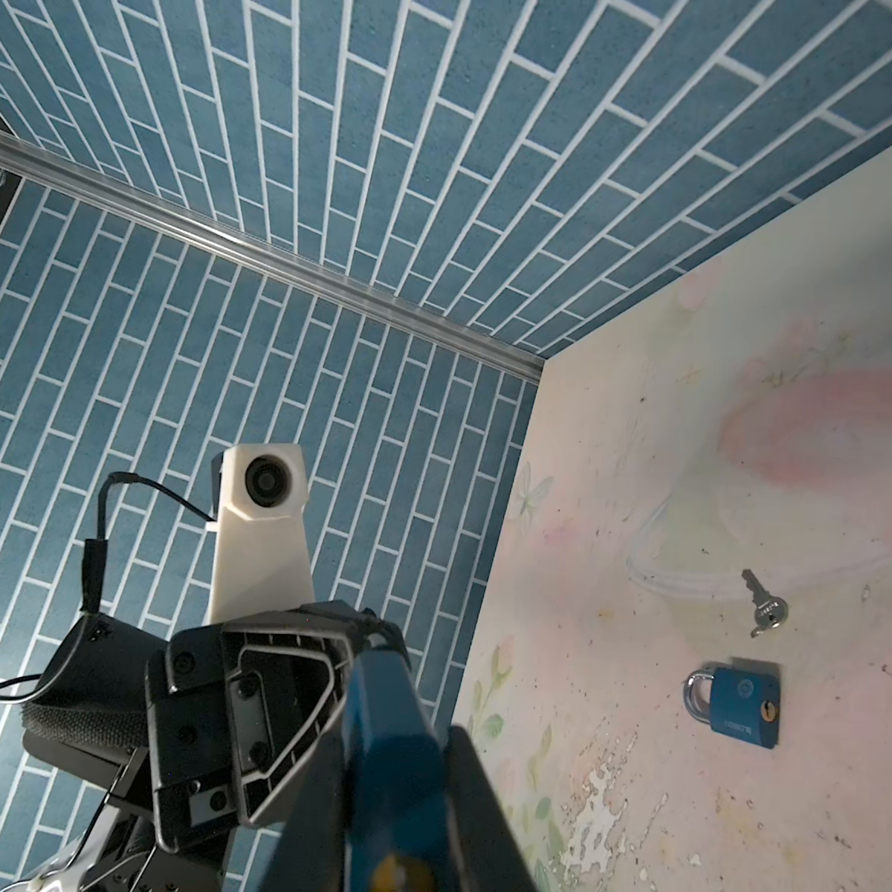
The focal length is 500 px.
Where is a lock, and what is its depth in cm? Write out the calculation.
Location: (740, 710)
Edges: (683, 693), (779, 713)
Size in pixels = √((779 − 683)² + (713 − 693)²) = 98 px
Actual size ≈ 6.1 cm
Distance from the camera = focal length × actual size / size in pixels = 500 × 6.1 / 98 = 31.1 cm
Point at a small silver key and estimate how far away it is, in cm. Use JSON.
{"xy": [770, 608], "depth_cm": 31.5}
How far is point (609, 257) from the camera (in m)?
0.549
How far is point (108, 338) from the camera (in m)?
0.730
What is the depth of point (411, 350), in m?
0.816
